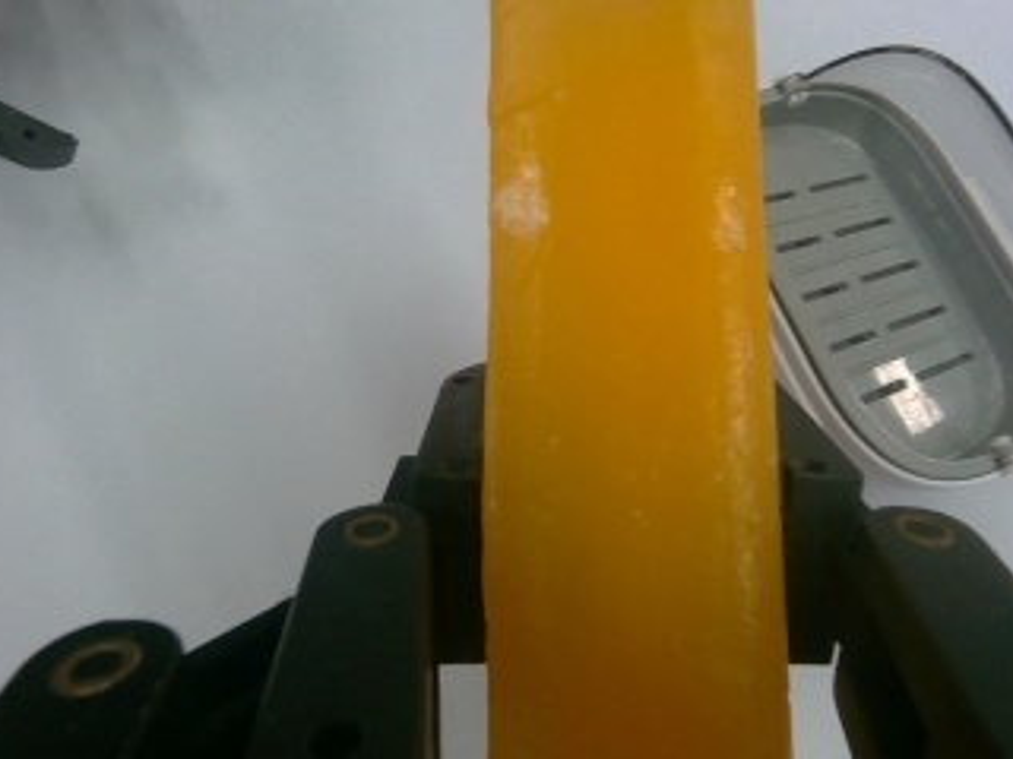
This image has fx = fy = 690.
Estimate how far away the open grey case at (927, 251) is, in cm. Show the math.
True size ~ 13.0 cm
Endpoints: (864, 50), (996, 473)
Size in pixels = sqrt((996 - 864)**2 + (473 - 50)**2) = 443 px
Distance = focal length * true size / size in pixels = 690 * 13.0 / 443 = 20.2 cm
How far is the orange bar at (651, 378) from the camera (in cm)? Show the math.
True size ~ 3.0 cm
Endpoints: (485, 383), (770, 376)
Size in pixels = sqrt((770 - 485)**2 + (383 - 376)**2) = 285 px
Distance = focal length * true size / size in pixels = 690 * 3.0 / 285 = 7.3 cm
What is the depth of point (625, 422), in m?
0.07
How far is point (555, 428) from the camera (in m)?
0.07
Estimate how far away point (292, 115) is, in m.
0.26
